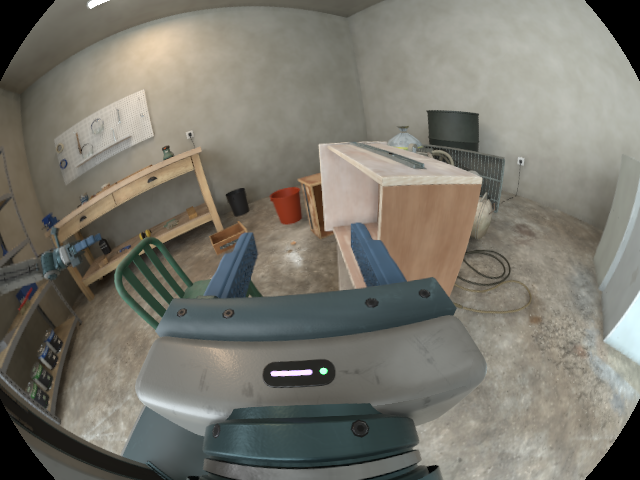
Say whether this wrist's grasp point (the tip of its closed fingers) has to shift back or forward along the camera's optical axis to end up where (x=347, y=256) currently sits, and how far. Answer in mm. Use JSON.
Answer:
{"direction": "forward", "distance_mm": 501}

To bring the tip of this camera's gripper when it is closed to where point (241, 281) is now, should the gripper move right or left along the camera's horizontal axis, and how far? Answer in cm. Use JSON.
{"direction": "left", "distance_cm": 3.3}

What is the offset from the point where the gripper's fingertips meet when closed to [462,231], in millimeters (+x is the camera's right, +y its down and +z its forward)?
(268, -14, 164)

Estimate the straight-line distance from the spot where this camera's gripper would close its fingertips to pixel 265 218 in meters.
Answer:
2.06

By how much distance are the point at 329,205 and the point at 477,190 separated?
0.56 meters

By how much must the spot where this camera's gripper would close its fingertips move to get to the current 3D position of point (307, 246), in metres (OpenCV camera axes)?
(-0.077, 0.048, 1.386)

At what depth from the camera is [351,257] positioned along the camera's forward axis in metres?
0.66

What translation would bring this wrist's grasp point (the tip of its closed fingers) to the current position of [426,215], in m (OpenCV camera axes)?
(0.177, -0.037, 0.139)

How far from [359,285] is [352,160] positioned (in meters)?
0.31

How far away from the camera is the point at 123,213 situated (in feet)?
5.70

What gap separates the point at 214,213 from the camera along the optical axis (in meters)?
1.93

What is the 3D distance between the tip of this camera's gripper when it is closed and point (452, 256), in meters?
0.33

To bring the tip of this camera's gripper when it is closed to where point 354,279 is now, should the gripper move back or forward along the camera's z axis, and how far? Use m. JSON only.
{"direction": "forward", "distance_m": 0.406}

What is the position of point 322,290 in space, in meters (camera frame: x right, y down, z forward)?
(0.013, 0.272, 1.140)

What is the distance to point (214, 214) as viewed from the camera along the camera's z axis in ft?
6.33

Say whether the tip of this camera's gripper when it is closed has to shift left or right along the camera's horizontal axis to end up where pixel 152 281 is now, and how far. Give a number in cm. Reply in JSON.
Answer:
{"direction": "left", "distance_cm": 61.4}

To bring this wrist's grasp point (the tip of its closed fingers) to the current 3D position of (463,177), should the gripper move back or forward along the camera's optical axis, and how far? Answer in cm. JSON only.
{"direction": "forward", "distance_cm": 11.3}

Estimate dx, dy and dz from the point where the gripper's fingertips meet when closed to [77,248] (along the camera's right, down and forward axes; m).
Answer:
(-0.661, 0.024, 0.157)

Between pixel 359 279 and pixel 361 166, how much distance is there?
320 mm

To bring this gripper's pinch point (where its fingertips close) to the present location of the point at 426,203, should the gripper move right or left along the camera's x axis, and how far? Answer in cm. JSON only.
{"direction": "right", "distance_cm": 17.2}
